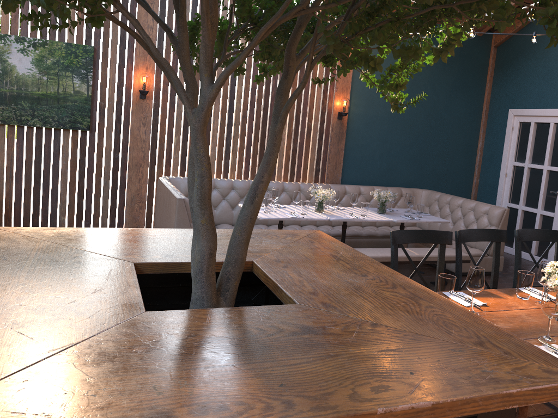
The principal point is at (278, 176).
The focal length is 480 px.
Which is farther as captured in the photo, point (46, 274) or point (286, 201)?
point (286, 201)

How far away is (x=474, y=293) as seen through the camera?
2491 millimetres

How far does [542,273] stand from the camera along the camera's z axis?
274cm

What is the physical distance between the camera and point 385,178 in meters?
7.41

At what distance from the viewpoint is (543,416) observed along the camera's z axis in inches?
116

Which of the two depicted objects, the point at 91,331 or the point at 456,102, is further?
the point at 456,102

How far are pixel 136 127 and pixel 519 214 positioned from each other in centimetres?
565

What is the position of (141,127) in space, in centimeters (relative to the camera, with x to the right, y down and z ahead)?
(-171, -61, 599)

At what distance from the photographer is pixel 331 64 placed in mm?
2713

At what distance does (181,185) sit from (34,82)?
6.67 ft

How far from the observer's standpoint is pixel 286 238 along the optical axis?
2.66 m

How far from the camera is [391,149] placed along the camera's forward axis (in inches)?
291

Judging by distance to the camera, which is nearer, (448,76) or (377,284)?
(377,284)

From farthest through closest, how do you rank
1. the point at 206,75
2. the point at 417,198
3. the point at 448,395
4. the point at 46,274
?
the point at 417,198
the point at 46,274
the point at 206,75
the point at 448,395

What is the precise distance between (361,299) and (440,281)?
992mm

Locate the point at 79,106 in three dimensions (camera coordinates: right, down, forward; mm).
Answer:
(-2339, -818, 5662)

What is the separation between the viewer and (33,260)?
1880mm

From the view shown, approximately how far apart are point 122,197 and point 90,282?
14.8ft

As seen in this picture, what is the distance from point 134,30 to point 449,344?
5.42 meters

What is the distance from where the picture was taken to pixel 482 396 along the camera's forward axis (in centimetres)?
118

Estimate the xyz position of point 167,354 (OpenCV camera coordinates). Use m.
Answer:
(-0.29, 0.46, 1.24)

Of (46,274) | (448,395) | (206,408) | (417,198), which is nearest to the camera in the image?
(206,408)

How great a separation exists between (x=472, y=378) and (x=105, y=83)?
547cm
